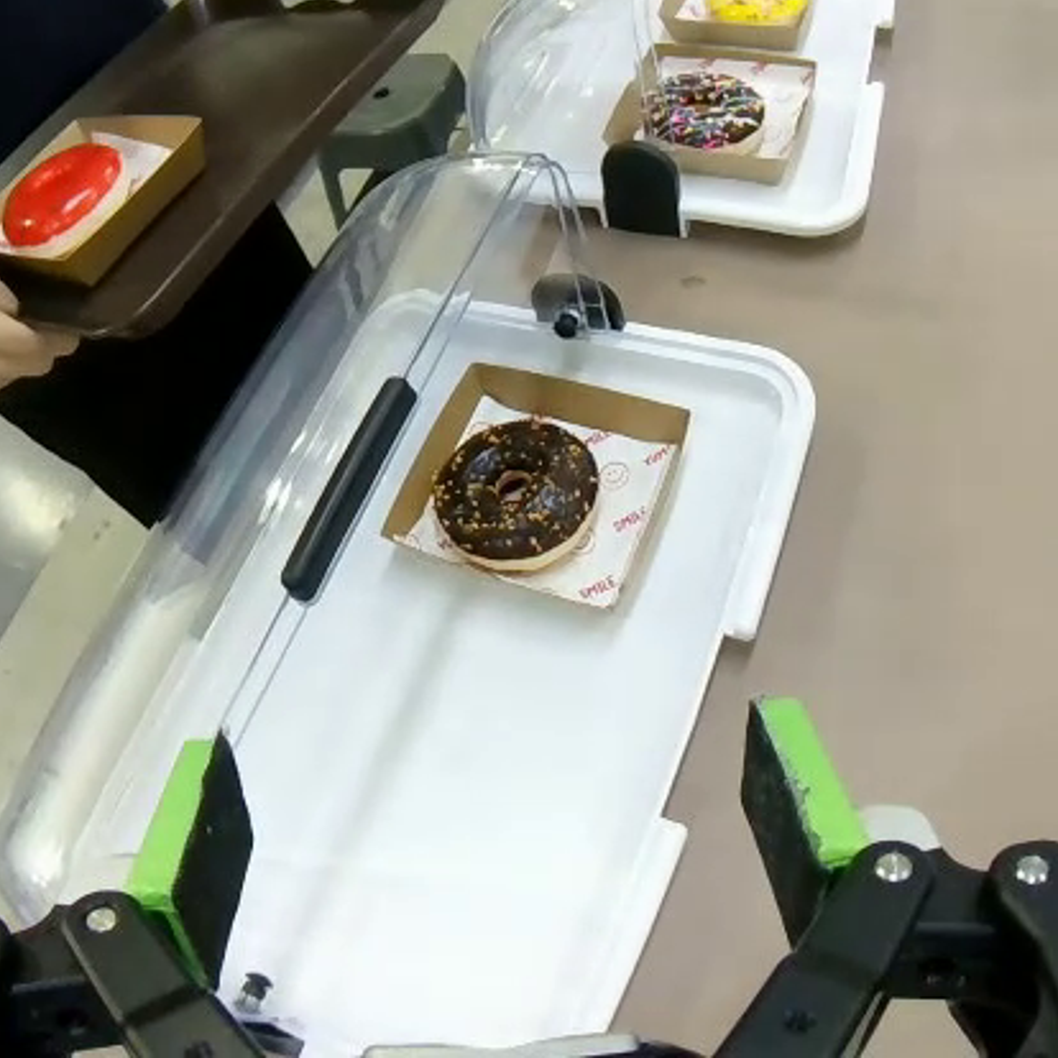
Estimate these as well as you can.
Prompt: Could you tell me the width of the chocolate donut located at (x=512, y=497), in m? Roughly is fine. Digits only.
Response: 0.09

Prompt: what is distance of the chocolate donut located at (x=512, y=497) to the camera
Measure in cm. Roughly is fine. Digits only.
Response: 51

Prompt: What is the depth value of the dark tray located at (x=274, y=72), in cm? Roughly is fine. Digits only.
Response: 60

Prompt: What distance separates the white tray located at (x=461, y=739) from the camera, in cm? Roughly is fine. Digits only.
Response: 47

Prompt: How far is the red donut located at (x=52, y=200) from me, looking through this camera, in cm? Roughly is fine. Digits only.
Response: 51

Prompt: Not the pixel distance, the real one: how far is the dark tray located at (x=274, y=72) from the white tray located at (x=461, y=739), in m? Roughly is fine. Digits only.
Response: 0.45

